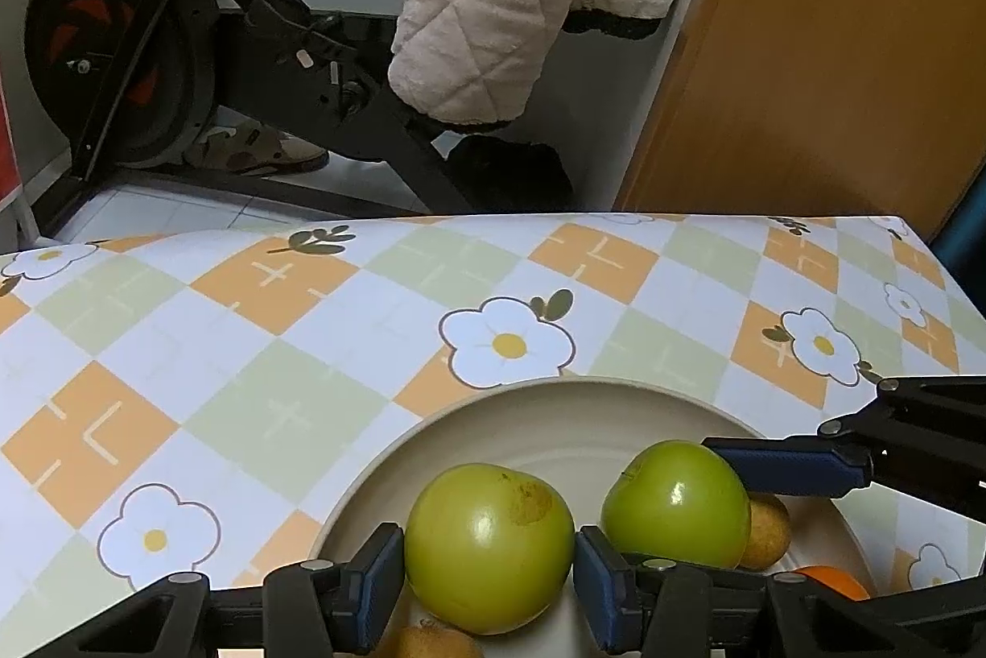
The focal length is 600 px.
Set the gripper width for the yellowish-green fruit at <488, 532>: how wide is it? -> 42 millimeters
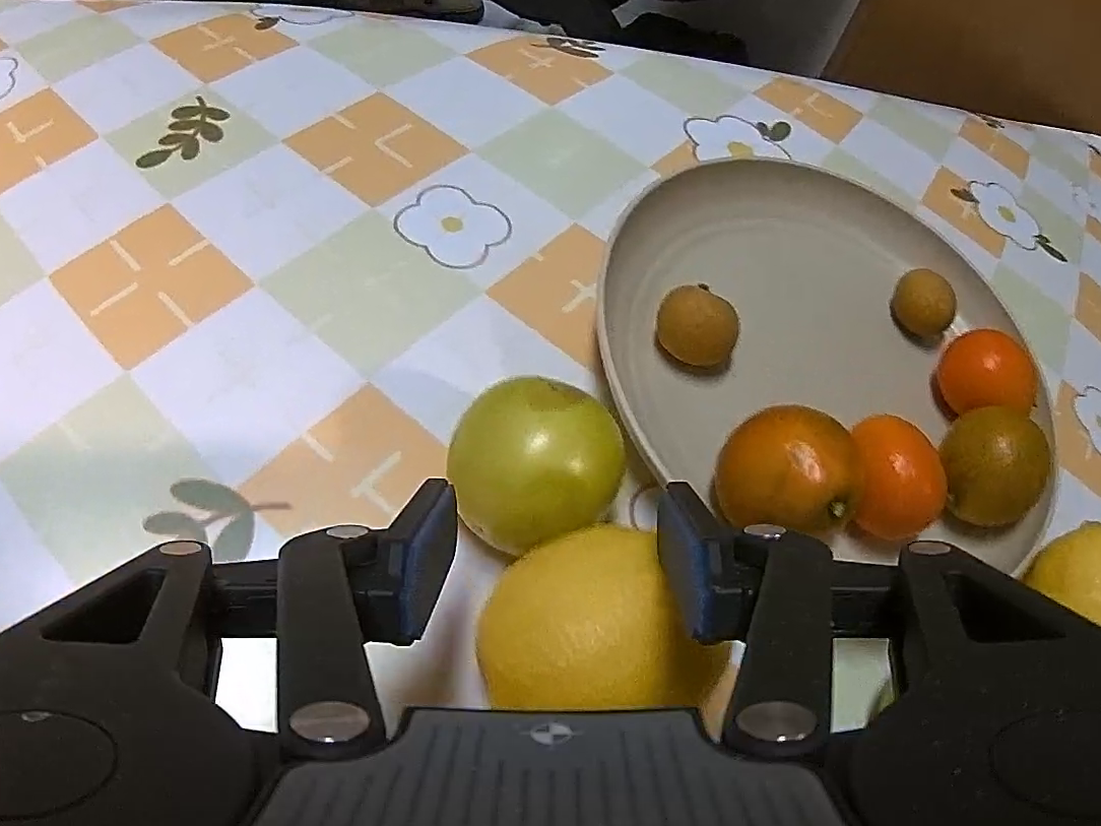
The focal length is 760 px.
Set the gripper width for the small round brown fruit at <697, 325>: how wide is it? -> 28 millimeters
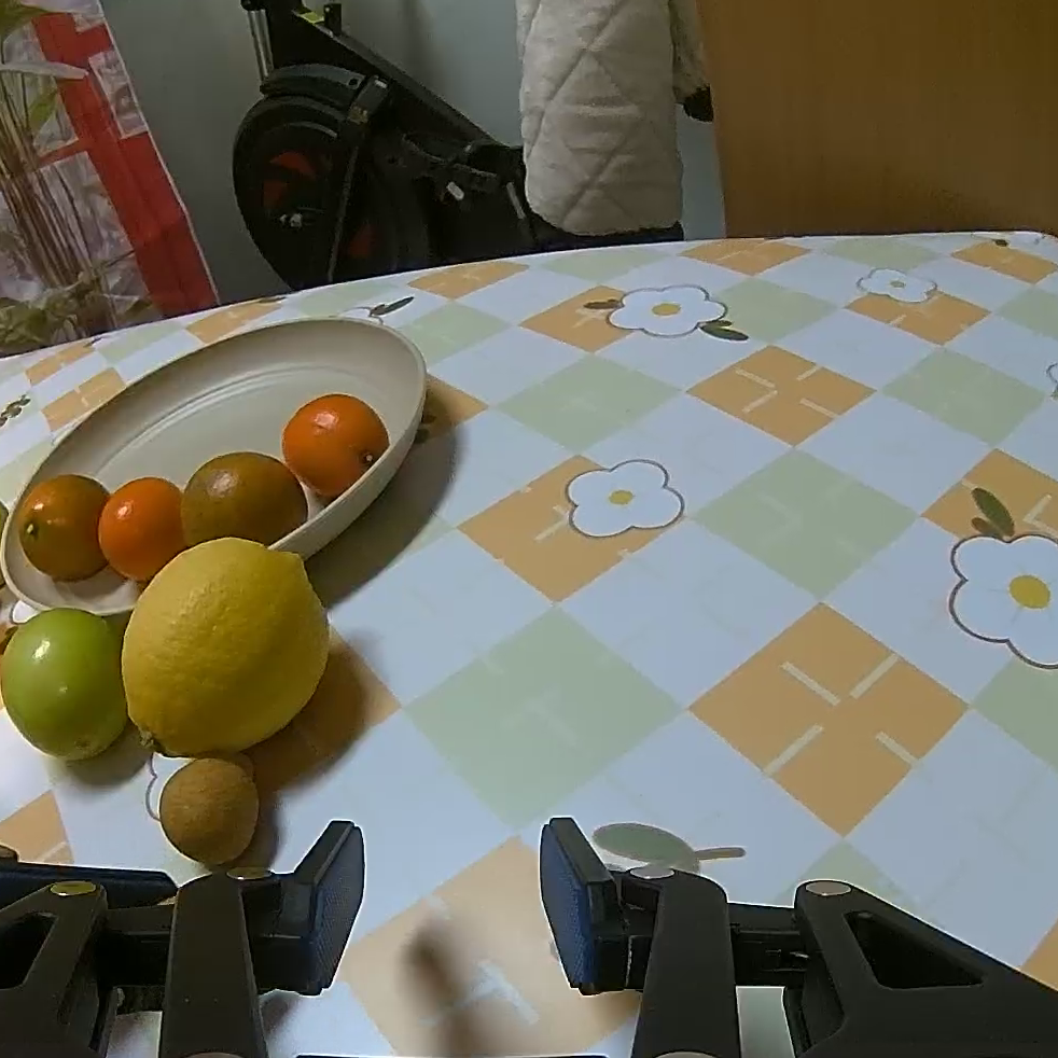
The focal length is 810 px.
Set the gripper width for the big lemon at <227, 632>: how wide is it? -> 59 millimeters
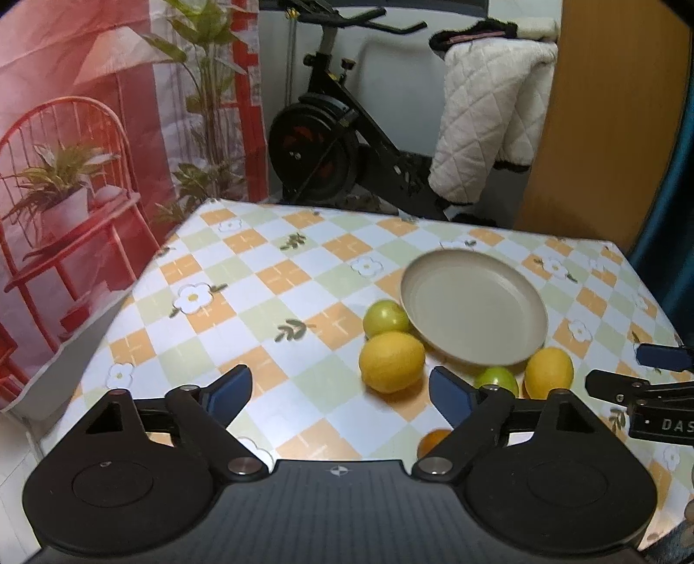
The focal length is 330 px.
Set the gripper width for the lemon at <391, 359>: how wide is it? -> 62 millimeters
